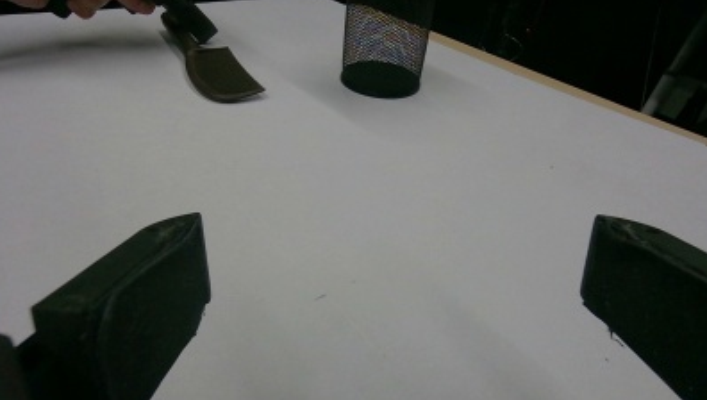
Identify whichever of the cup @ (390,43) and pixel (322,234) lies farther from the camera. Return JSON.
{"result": "cup @ (390,43)"}

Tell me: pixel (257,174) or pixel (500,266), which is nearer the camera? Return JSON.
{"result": "pixel (500,266)"}

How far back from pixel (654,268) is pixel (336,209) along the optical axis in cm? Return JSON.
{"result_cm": 17.1}

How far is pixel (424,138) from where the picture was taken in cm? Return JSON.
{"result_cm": 31.8}

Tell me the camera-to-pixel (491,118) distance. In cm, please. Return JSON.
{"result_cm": 35.8}

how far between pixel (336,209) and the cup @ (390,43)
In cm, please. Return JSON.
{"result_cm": 18.4}

